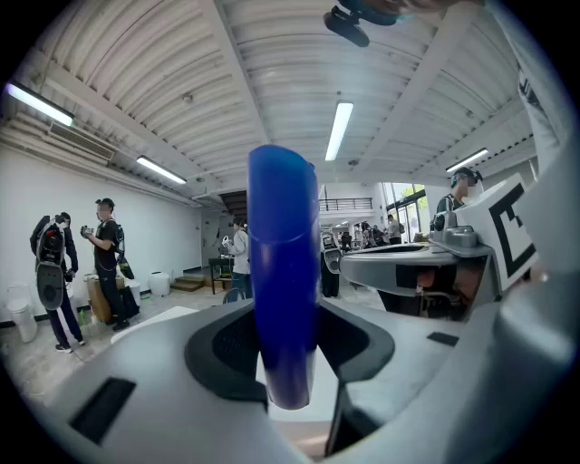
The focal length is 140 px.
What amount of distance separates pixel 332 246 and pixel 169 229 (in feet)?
14.43

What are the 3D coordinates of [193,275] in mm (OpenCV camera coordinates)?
(-2956, 1354, 3661)

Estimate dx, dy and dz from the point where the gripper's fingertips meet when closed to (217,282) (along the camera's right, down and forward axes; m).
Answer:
(-1.880, 1.293, 3.167)

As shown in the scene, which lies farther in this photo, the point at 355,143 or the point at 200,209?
the point at 200,209

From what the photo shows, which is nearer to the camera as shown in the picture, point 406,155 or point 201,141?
point 201,141

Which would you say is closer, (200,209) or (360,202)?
(200,209)

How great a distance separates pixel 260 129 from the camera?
163.6 centimetres

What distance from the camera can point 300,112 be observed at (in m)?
1.56

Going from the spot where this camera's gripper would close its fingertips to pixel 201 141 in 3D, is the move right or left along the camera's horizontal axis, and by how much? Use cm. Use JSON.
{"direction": "left", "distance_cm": 152.2}

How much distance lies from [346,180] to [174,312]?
13.276 feet

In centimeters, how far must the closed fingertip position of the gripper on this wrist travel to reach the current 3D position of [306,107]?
220.9

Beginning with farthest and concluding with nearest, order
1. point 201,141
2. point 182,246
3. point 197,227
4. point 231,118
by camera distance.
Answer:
point 197,227 → point 182,246 → point 201,141 → point 231,118

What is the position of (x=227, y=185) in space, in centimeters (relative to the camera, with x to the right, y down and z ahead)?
(-166.5, -126.9, 347.6)

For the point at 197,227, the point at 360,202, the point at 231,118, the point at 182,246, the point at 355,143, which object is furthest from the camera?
the point at 360,202

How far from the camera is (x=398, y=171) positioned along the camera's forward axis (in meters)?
3.16

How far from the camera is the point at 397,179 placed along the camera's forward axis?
318.0 centimetres

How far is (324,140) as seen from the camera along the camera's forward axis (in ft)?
7.11

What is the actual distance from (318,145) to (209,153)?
2.12m

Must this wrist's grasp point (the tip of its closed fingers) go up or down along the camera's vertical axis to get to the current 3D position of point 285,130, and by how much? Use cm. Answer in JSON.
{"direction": "up", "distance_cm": 168.9}

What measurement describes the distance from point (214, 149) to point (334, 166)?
2.69 m

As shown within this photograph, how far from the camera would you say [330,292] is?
2667mm

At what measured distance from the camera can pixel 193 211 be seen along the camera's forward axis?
4.34 metres

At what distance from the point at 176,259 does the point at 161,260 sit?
1.784ft

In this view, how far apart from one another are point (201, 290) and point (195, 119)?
12.051ft

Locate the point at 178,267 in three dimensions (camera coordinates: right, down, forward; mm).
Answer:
(-3406, 1119, 3484)

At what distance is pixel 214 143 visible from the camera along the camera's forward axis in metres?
2.02

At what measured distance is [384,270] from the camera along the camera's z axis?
0.10 metres
